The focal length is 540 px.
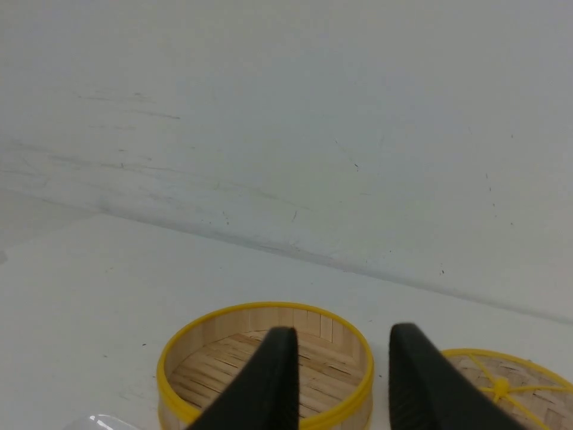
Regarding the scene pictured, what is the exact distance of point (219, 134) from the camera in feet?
3.10

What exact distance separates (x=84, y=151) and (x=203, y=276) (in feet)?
1.45

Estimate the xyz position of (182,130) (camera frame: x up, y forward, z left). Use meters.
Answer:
(0.151, 0.986, 0.185)

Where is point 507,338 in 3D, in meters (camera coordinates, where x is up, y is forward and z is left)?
(-0.165, 0.701, -0.293)

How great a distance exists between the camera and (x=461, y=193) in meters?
0.76

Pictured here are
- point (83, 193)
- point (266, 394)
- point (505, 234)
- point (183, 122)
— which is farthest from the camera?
point (83, 193)

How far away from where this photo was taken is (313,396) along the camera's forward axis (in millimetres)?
561

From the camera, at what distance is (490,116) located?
27.62 inches

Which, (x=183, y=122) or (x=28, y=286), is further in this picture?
(x=183, y=122)

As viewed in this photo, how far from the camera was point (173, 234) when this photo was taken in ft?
3.45

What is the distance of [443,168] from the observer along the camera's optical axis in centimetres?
75.7

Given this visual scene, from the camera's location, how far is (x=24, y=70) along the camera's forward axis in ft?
3.74

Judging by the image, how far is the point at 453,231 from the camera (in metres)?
0.78

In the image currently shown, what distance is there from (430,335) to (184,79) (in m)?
0.58

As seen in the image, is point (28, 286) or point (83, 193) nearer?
point (28, 286)

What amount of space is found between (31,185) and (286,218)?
66.4 cm

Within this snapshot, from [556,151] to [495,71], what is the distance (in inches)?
5.05

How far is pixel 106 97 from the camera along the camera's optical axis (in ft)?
3.45

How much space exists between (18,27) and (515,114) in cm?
94.4

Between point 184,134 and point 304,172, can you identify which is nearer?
point 304,172

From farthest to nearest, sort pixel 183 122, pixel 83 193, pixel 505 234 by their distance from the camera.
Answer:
1. pixel 83 193
2. pixel 183 122
3. pixel 505 234

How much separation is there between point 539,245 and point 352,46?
1.246 ft

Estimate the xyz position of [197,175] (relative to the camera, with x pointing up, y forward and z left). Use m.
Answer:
(0.073, 1.004, 0.161)
